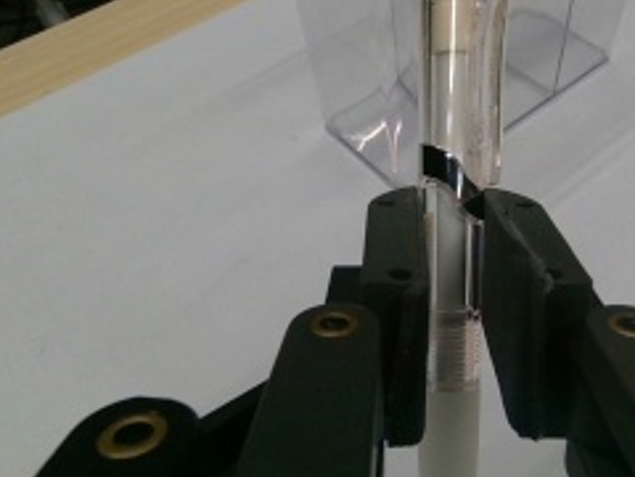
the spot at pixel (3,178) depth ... 26.9 cm
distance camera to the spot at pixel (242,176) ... 24.5 cm
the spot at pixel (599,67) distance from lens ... 24.6 cm
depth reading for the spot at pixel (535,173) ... 21.7 cm
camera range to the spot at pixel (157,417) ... 6.5 cm
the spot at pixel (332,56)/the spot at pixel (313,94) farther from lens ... the spot at pixel (313,94)
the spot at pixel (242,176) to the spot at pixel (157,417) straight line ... 18.6 cm
